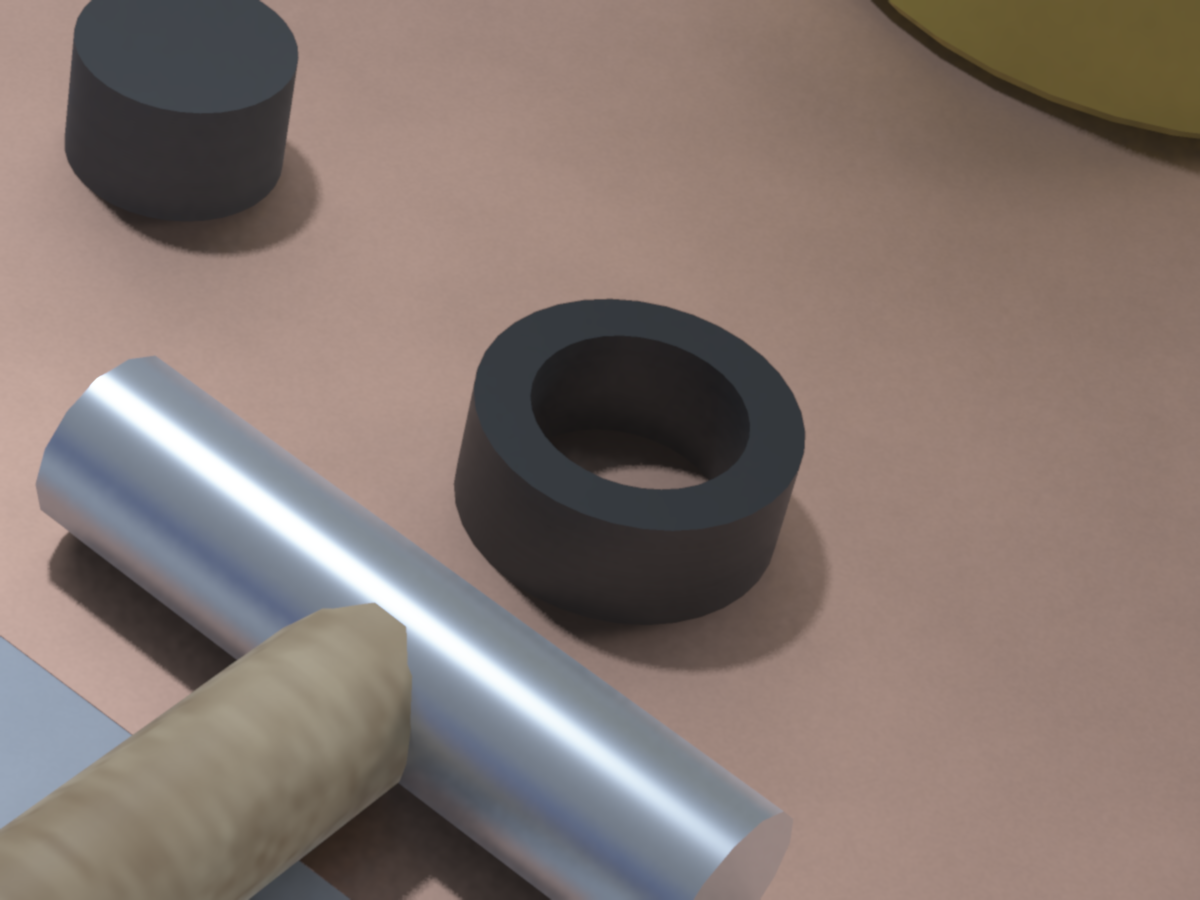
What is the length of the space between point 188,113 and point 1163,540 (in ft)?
0.528

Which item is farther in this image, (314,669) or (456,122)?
(456,122)

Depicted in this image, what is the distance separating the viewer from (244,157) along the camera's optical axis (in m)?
0.509

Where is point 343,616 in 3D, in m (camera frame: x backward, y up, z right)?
(-0.424, -0.021, -0.033)

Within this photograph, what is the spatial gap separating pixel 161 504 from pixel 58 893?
7.0 centimetres

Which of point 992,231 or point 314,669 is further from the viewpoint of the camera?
point 992,231

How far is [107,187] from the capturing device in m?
0.512

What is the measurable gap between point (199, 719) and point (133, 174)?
128 millimetres

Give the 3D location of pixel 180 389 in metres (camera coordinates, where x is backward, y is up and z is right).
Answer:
(-0.448, 0.008, -0.057)

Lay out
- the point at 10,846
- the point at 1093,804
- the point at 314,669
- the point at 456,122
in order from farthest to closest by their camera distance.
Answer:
the point at 456,122, the point at 1093,804, the point at 314,669, the point at 10,846

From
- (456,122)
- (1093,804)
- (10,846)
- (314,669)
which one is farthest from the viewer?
(456,122)

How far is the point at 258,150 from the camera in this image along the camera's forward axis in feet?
1.677

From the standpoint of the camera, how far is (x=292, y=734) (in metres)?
0.408

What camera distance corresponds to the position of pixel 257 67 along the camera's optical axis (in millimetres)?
510

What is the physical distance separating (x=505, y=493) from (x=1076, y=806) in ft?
0.296

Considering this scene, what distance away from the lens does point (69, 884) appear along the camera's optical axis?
1.262 ft

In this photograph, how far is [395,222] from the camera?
1.714 feet

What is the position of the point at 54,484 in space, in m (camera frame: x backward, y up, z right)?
(-0.446, -0.005, -0.074)

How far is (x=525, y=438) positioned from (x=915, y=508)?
0.067 metres

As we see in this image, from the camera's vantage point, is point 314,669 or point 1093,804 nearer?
point 314,669

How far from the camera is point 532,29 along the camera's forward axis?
56.7 cm

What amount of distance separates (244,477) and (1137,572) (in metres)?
0.141

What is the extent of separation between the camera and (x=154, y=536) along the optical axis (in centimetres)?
43.7
